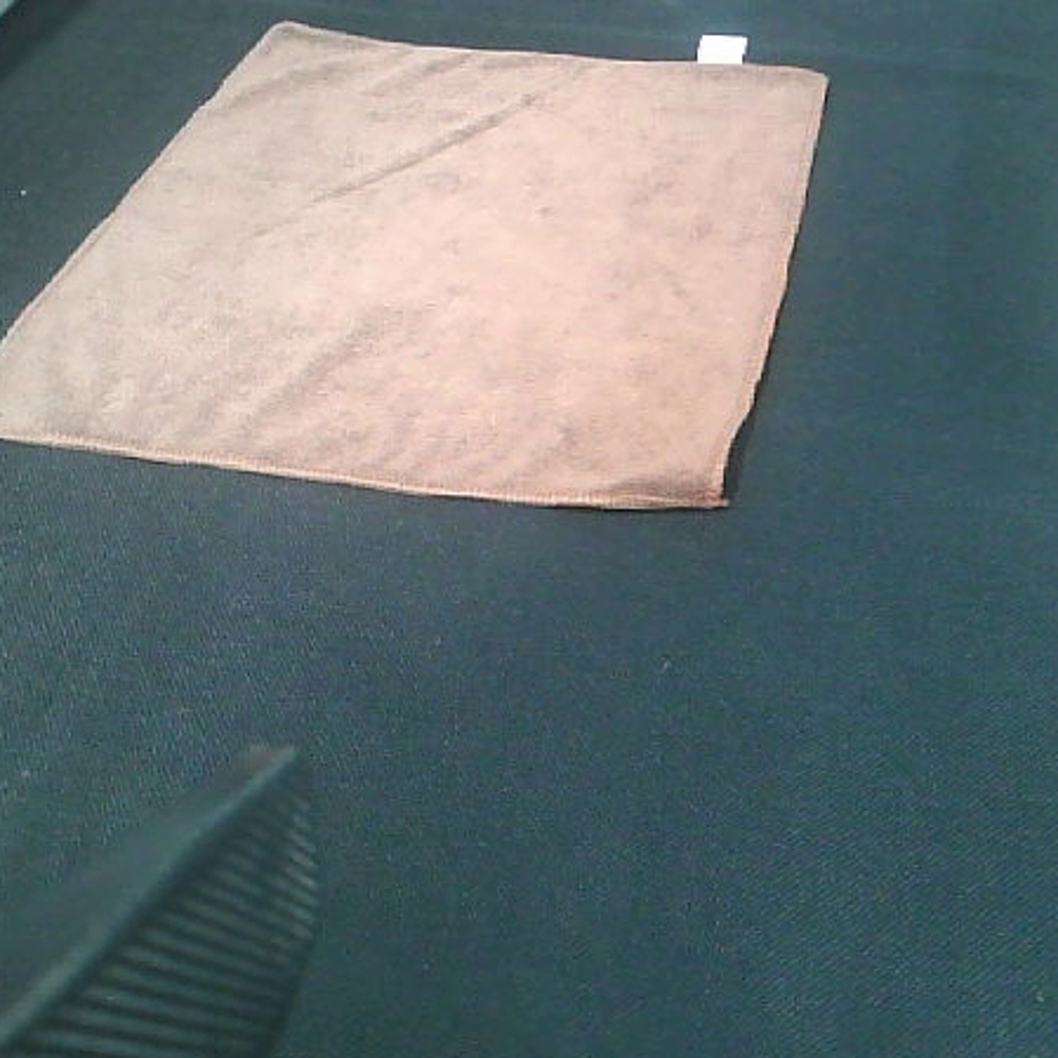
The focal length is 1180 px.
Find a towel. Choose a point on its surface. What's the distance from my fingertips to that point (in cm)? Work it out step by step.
Where the fingertips would meet: at (707, 829), depth ≈ 12.0 cm
Towel: at (434, 269), depth ≈ 55.5 cm
Forward = object depth − fingertip depth = 55.5 − 12.0 = 43.5 cm
Right of the fingertips ≈ -12.7 cm
Down from the fingertips ≈ -15.0 cm
Total distance = √(forward² + right² + down²) = √(43.5² + (-12.7)² + (-15.0)²) = 47.7 cm
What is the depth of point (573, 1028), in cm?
34.3
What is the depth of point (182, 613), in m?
0.435
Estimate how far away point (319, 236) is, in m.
0.570
